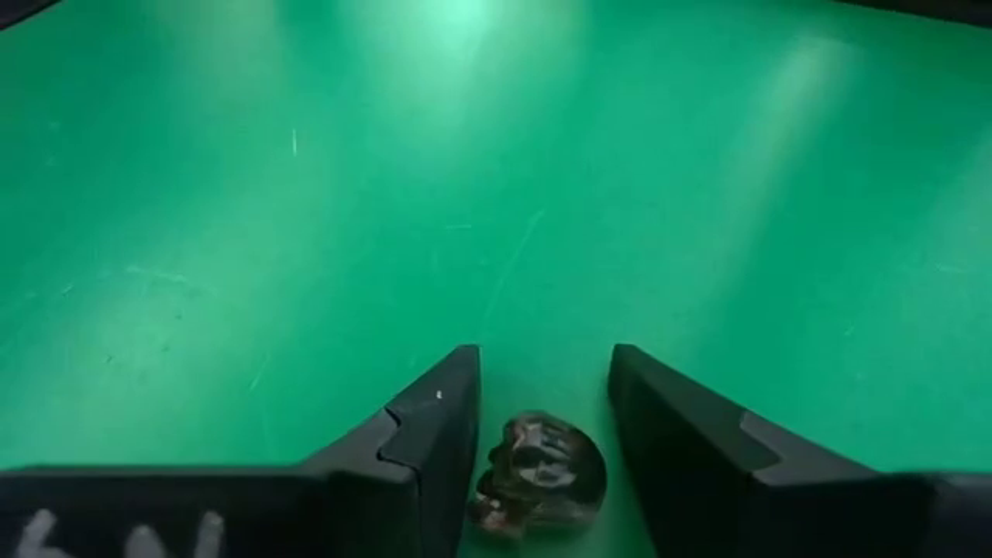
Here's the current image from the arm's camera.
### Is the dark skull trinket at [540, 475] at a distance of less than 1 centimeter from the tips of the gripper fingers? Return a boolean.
False

